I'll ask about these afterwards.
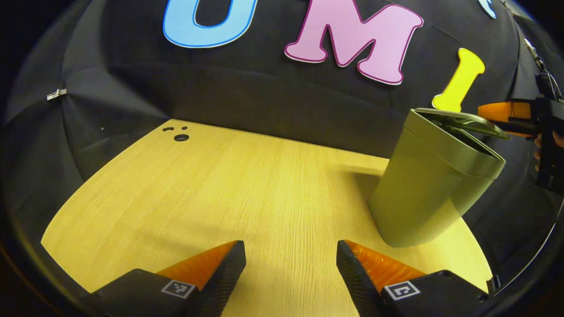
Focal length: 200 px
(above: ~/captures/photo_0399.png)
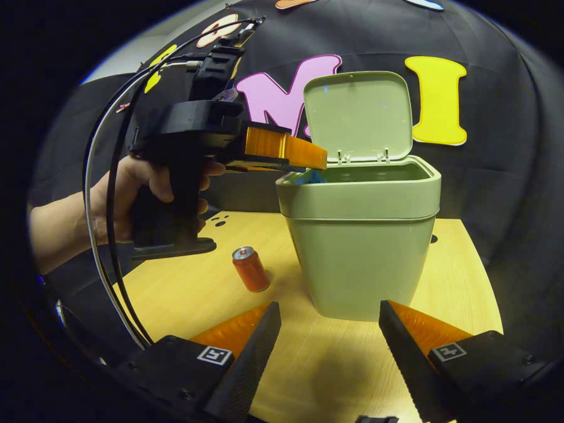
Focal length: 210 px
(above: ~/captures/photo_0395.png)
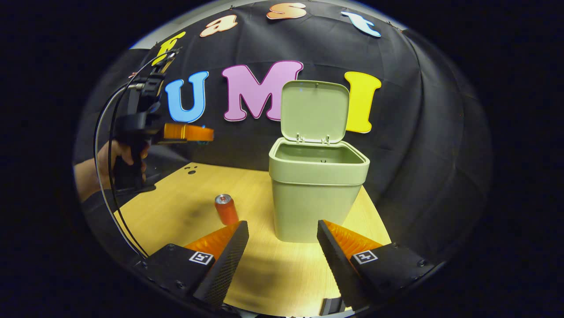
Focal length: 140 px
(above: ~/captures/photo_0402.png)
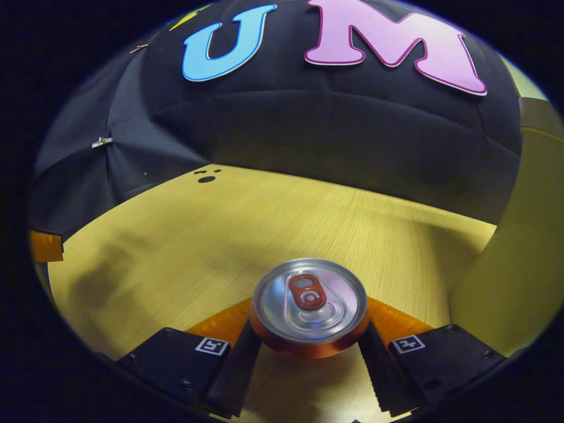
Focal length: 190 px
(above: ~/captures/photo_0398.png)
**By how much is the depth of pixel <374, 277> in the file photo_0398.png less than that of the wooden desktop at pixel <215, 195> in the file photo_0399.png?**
22.1 centimeters

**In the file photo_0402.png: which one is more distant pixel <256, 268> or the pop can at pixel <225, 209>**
The pop can at pixel <225, 209>

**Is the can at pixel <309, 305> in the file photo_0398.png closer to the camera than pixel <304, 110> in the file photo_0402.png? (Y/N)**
Y

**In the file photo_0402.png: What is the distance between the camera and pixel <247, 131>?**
63.2 centimeters

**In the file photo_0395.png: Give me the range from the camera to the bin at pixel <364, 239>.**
21.9 centimeters

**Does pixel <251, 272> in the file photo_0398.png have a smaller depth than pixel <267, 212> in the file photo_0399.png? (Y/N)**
Y

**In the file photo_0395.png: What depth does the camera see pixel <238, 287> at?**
48.9 centimeters

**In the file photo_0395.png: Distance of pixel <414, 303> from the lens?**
30.0 centimeters

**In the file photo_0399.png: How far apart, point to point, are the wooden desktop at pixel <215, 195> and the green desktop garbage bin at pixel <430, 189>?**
43.8 centimeters

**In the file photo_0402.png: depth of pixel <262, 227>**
42.6 centimeters

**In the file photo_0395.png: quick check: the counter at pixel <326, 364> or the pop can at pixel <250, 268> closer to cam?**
The counter

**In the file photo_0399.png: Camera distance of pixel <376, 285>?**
7.5 centimeters

